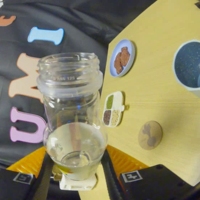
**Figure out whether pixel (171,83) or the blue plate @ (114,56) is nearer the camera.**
That's pixel (171,83).

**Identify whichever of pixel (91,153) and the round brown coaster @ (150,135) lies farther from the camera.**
The round brown coaster @ (150,135) is further.

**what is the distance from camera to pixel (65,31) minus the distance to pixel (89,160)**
Estimated 0.629 meters.

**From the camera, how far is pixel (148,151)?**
It's 0.283 meters away.

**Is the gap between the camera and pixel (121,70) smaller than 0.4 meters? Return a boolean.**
False

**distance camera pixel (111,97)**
Looks like 0.549 meters.

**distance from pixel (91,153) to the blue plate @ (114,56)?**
About 0.619 meters apart.

